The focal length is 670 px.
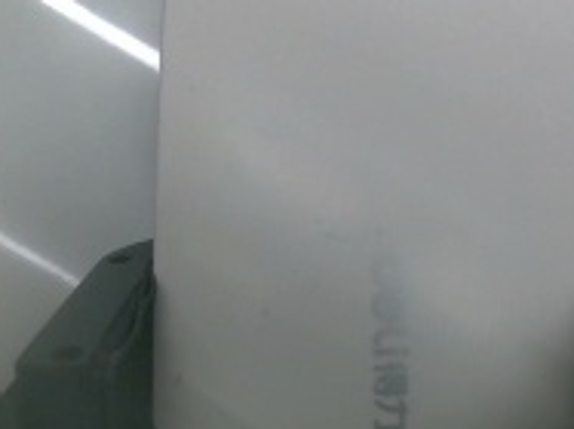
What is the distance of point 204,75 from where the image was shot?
0.288 ft

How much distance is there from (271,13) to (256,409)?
0.05 meters

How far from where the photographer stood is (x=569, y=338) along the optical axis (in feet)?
0.27

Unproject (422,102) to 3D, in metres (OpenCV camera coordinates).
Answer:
(0.018, -0.015, 0.087)

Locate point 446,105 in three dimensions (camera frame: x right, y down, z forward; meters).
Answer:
(0.021, -0.014, 0.087)

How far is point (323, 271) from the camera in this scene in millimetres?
83

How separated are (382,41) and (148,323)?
47mm

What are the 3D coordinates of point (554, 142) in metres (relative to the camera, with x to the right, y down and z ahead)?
(0.035, -0.009, 0.087)

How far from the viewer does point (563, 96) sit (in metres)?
0.09

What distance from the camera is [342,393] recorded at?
0.266 ft

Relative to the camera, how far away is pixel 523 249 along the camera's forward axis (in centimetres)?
8.4

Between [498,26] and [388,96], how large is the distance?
18 mm

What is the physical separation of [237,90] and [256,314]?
1.14 inches

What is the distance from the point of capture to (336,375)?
0.08m

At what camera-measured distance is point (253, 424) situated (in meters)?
0.08

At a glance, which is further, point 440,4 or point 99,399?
point 440,4

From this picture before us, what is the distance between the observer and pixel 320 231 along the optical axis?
0.275 ft

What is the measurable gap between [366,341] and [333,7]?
0.145 ft

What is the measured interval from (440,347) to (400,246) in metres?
0.01
